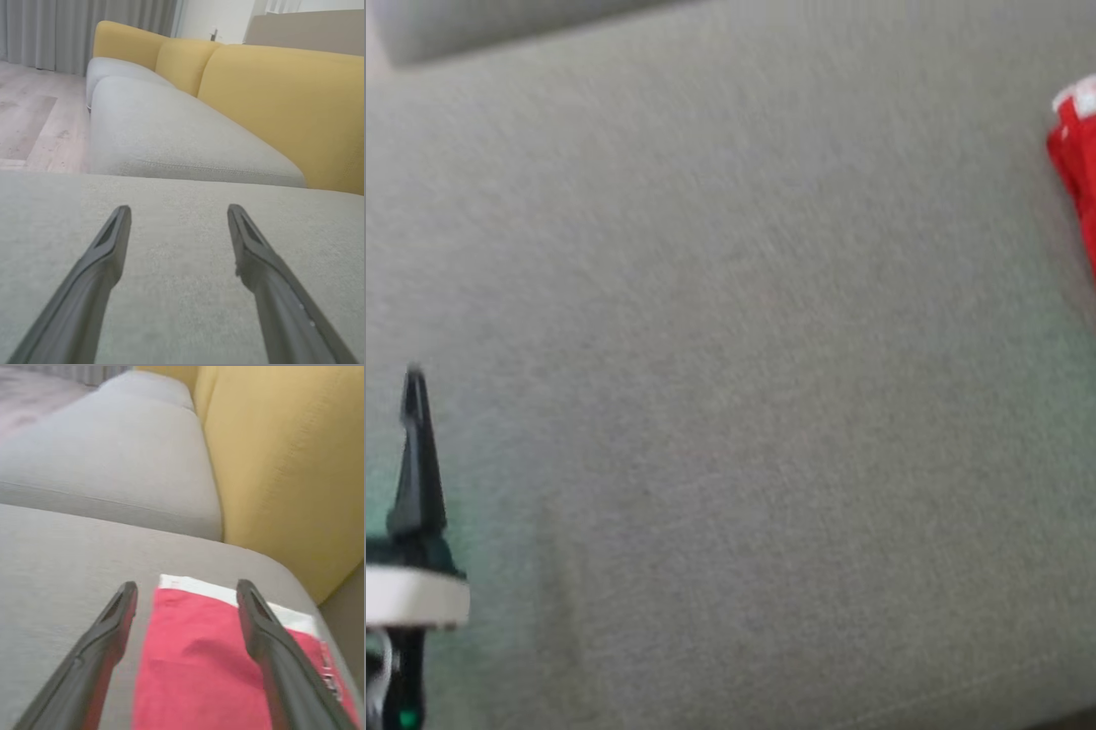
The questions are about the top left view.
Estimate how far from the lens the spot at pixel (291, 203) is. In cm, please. The camera is 38.9 cm from the spot at pixel (291, 203).
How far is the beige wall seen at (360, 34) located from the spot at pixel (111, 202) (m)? That's roughly 1.196 m.
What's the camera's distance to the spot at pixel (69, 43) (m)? I'd say 2.974 m.
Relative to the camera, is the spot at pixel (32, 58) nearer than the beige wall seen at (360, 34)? No
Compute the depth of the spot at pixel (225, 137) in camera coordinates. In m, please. It's 0.700 m away.
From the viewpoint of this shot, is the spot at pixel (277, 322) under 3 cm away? No
